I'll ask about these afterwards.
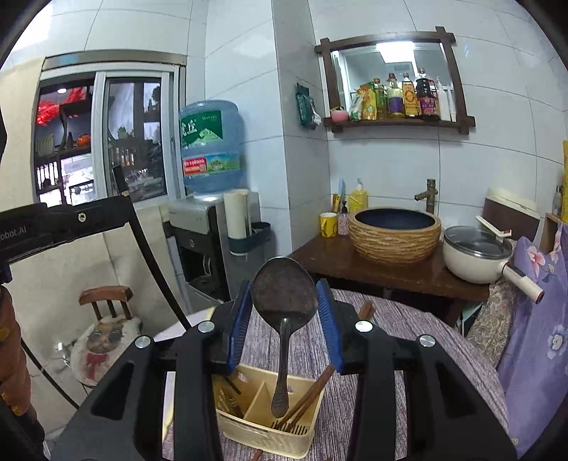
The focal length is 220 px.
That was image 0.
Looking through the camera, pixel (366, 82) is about 868 mm away.
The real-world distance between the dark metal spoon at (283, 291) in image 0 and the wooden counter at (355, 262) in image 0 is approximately 706 mm.
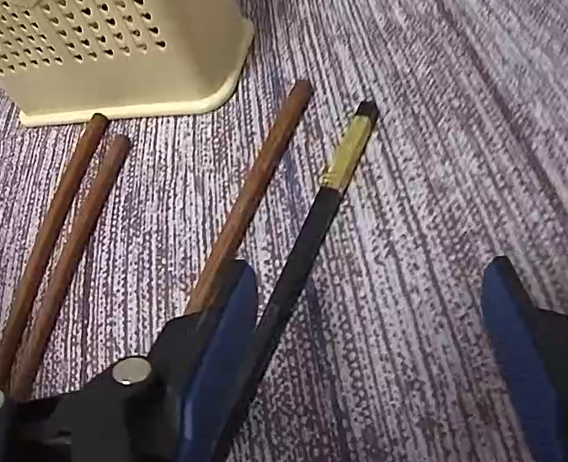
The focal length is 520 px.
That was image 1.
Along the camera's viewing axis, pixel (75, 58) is 207 mm out.
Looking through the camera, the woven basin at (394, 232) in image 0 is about 629 mm away.
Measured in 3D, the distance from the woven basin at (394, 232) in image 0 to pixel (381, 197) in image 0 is 446 mm.
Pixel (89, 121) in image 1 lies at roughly 239 mm from the camera.
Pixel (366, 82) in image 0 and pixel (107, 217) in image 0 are 1195 mm apart.
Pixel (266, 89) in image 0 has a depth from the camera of 765 mm.
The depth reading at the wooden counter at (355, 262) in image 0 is 765 mm.
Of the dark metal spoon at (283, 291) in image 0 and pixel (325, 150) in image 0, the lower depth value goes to the dark metal spoon at (283, 291) in image 0.
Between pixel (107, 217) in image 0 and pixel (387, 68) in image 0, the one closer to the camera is pixel (107, 217) in image 0.
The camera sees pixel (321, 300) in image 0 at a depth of 108 mm.
